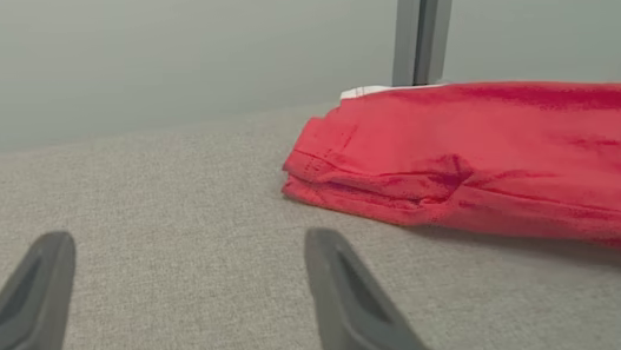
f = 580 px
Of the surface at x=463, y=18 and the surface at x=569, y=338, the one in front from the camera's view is the surface at x=569, y=338.
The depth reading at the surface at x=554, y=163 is 29.0 cm.
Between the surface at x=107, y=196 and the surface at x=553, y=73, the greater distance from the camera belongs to the surface at x=553, y=73.
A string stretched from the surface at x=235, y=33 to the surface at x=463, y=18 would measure 28.9 cm.
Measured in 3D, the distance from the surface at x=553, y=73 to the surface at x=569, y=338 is 66.7 cm.
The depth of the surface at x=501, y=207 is 26.8 cm.
